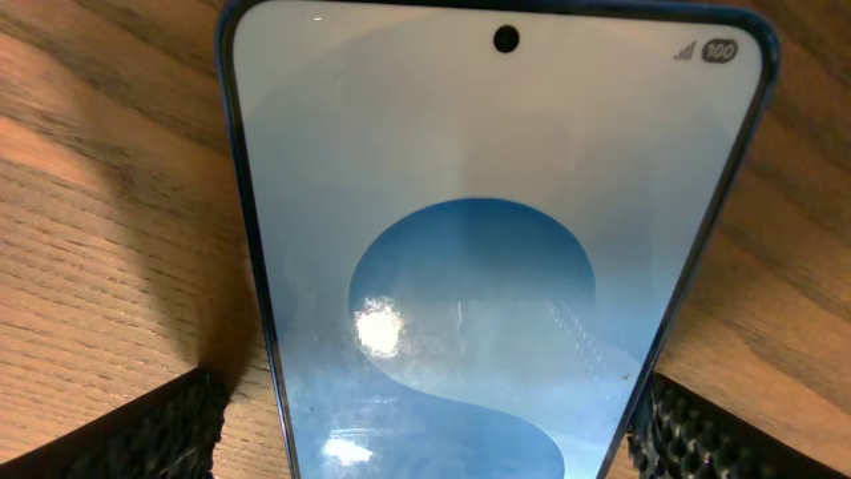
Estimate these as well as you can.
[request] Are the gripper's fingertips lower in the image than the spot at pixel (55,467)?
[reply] No.
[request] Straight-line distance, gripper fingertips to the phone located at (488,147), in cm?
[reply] 5.6 centimeters.
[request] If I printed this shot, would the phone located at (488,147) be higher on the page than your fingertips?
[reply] Yes.
